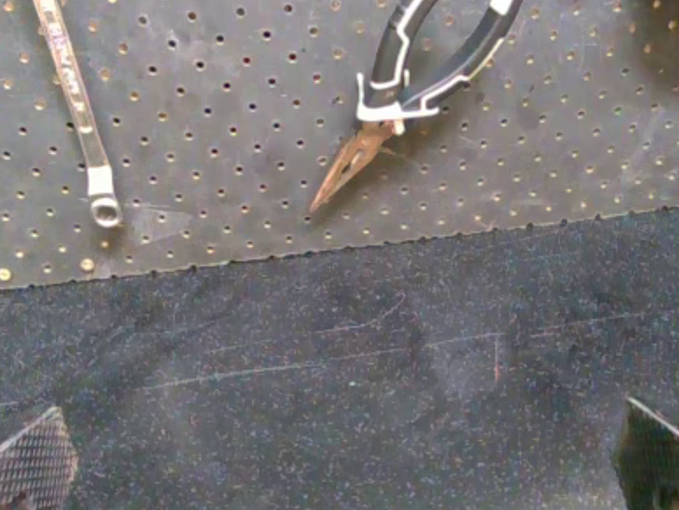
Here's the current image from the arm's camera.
For a straight-on approach to the black grip at (x=420, y=97), what lateral and vertical repositioning does the gripper need first?
A. right 3 cm, up 0 cm
B. left 3 cm, up 0 cm
A. right 3 cm, up 0 cm
How far sideways must you move the gripper to be aligned with the pegboard at (x=674, y=93)?
A. right 20 cm
B. left 20 cm
A. right 20 cm
The pegboard at (x=674, y=93) — how far ahead of the fingertips along the approach axis?
A. 129 cm
B. 63 cm
C. 31 cm
D. 266 cm
C. 31 cm
how far do the fingers have to go forward to get to the black grip at (x=420, y=97)
A. 13 cm
B. 23 cm
B. 23 cm
